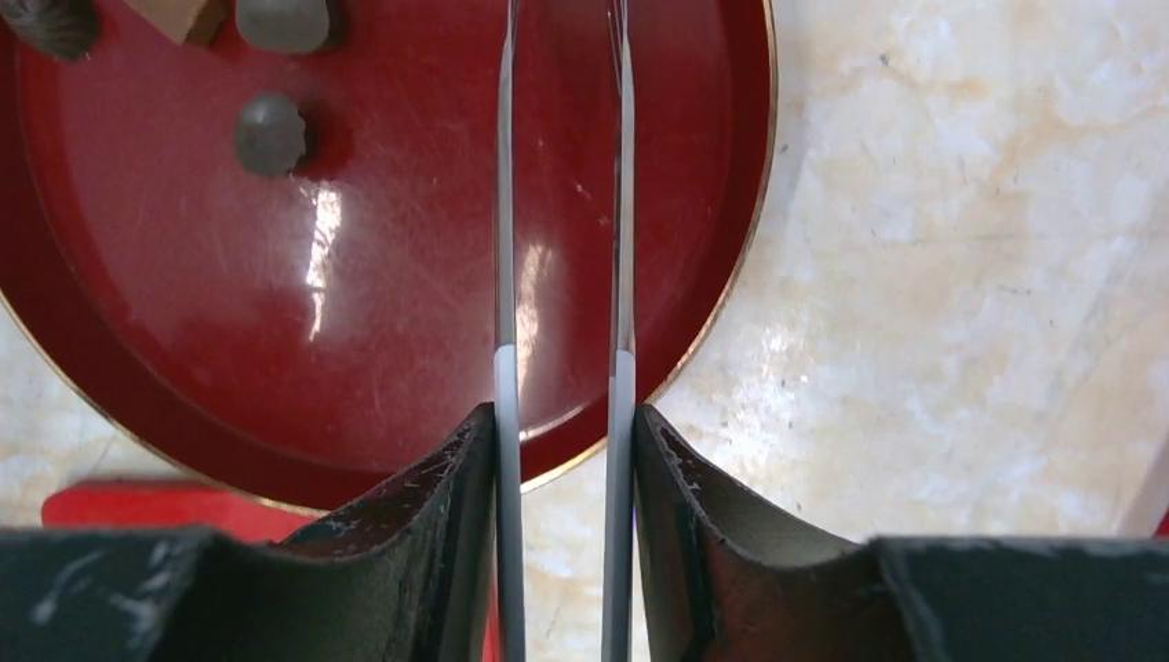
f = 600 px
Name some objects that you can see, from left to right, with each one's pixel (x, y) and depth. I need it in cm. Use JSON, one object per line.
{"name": "dark gray round object", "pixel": [270, 138], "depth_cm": 21.1}
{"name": "red round tray", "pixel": [306, 338], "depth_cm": 24.6}

